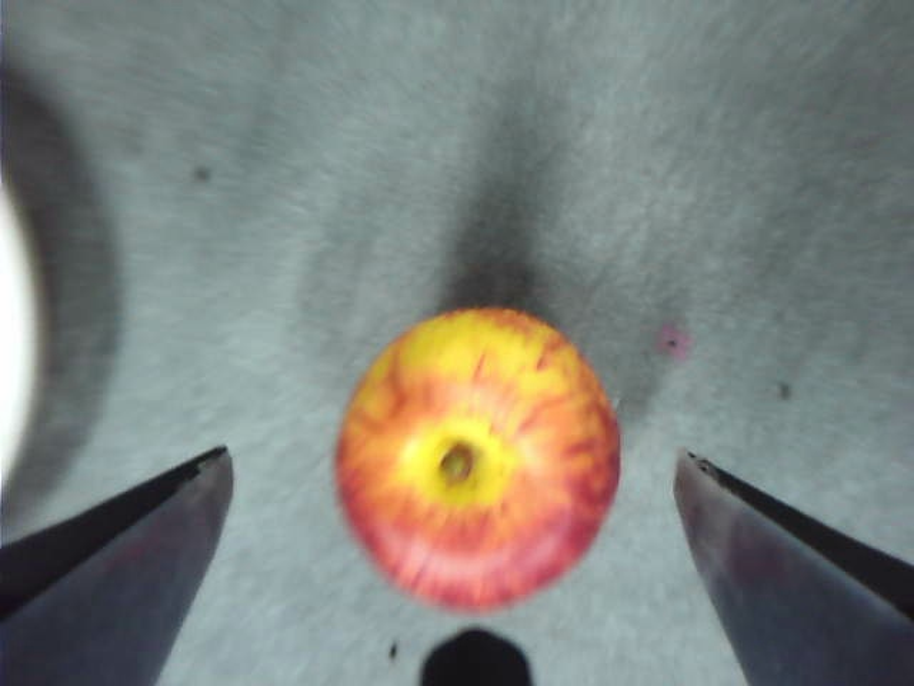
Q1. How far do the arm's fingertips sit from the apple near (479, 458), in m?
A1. The gap is 0.014 meters.

